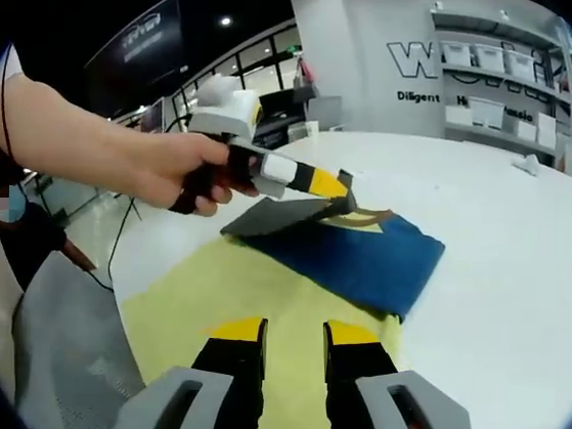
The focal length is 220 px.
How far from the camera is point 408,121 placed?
6.991 ft

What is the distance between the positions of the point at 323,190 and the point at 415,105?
8.604ft

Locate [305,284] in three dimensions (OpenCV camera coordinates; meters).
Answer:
(0.025, 0.089, 0.266)

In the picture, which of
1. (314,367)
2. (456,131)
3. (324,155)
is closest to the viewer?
(314,367)

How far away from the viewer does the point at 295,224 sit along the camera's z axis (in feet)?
1.216

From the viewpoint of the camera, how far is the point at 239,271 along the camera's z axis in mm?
310

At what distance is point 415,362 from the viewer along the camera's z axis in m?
0.139

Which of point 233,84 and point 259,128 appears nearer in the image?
point 233,84

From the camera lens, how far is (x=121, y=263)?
1.304 feet

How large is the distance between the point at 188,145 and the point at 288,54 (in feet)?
13.292

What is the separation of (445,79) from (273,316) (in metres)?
2.759

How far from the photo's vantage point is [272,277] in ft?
0.942

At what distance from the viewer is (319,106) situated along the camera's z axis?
234.0 centimetres

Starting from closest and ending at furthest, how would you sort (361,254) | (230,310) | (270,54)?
(230,310) < (361,254) < (270,54)

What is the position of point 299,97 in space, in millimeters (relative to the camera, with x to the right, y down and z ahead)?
(163, -1490, 2481)

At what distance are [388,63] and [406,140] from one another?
6.462 feet

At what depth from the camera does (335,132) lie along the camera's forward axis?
1.109 metres

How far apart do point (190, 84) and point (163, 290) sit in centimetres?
652.9

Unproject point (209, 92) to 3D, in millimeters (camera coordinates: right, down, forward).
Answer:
(-79, -126, 188)

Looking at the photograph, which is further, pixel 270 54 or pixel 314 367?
pixel 270 54

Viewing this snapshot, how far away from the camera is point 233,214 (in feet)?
1.574

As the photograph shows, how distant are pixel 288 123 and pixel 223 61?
320.6cm
